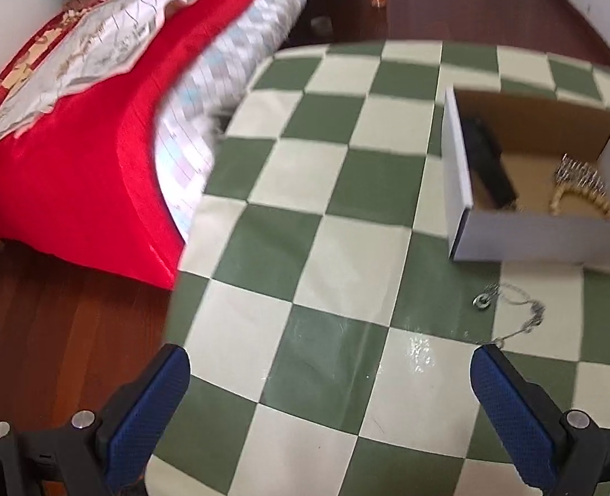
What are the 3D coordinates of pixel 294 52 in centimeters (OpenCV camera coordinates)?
(-1.9, -27.7, 43.0)

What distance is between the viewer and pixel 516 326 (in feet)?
0.695

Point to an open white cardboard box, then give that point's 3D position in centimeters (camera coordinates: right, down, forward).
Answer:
(460, 180), at (9.8, -4.2, 19.7)

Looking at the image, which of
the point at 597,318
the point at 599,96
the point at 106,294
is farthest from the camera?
the point at 106,294

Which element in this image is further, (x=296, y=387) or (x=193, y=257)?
(x=193, y=257)

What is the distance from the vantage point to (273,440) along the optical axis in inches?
8.53

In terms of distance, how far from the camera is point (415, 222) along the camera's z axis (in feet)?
0.884

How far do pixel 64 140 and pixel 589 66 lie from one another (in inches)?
30.29

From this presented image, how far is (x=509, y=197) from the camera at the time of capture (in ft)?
0.773

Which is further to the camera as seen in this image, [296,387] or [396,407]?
[296,387]

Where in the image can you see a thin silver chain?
(516, 309)

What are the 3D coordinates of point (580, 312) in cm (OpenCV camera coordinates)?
(21.3, 5.2, 20.0)

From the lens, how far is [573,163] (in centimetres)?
25.3

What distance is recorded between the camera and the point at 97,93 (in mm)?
401

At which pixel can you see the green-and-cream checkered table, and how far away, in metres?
(326, 259), 0.273 metres

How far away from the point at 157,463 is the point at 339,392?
16.4 cm

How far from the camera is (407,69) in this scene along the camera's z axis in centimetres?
36.3

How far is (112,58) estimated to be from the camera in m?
0.506

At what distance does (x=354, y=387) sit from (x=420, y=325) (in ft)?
0.213

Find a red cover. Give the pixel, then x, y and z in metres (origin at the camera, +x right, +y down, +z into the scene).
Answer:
[63,136], at (-0.359, -0.162, 0.394)

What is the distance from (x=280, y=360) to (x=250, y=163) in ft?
0.652
